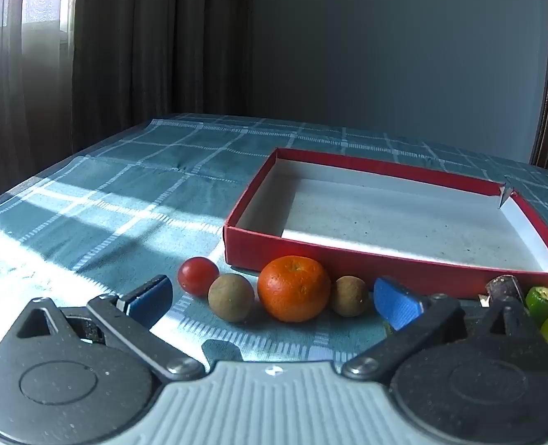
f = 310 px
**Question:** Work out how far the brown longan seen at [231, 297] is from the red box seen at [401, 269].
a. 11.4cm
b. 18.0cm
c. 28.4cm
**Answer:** a

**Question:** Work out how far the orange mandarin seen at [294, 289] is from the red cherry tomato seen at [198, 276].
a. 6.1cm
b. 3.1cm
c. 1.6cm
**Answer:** a

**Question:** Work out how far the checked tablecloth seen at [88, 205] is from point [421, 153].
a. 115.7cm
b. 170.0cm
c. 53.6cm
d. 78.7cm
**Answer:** c

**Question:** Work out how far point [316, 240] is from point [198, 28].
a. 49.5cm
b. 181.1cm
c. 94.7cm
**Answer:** c

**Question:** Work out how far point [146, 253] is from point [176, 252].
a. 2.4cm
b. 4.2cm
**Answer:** a

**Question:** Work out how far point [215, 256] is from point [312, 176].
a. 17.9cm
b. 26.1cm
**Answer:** a

